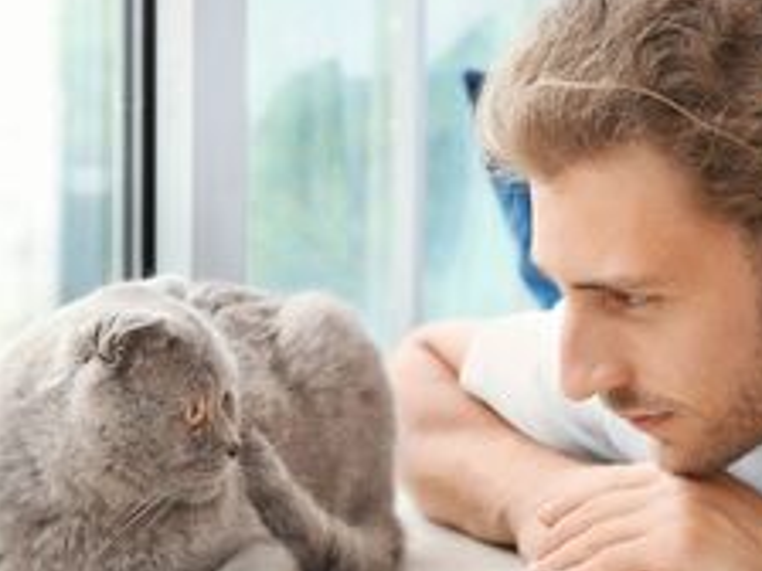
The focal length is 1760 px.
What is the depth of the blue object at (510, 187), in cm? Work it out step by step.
Endpoints: (473, 69), (548, 308)
Actual size ~ 21.8 cm
Size in the image = sqrt((548 - 473)**2 + (308 - 69)**2) = 250 px
Distance from the camera = focal length * actual size / size in the image = 1760 * 21.8 / 250 = 153.5 cm
